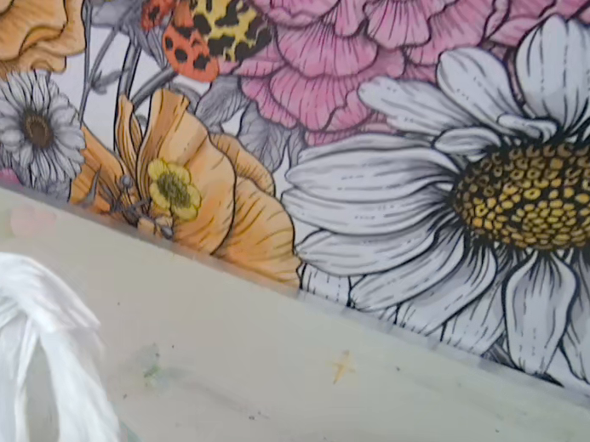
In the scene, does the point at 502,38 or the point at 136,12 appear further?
the point at 136,12

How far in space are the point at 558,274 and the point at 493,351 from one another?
8.4 centimetres

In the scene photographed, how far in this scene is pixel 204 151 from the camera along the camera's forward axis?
0.530m

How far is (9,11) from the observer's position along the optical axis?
0.519 metres

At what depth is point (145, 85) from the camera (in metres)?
0.514

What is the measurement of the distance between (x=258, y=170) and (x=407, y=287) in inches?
6.06

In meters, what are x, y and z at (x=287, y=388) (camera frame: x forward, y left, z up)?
(0.458, 0.007, -0.124)

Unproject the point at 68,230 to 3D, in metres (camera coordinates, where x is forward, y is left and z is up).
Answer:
(0.557, 0.229, -0.007)

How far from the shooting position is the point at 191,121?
51.9cm

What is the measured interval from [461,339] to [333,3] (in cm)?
27.6

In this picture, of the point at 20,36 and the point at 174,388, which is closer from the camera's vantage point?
the point at 174,388

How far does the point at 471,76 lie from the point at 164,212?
28.3 cm

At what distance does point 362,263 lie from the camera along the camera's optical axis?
534 mm

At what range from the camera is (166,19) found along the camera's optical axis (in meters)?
0.478

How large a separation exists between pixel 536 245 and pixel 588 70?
11.4 cm

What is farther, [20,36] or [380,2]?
[20,36]

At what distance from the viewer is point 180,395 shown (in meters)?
0.434

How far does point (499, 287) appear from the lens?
506 mm

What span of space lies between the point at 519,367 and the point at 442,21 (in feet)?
0.879

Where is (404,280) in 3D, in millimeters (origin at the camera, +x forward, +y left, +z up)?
(530, -82, -50)

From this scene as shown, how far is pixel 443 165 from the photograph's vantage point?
471 mm
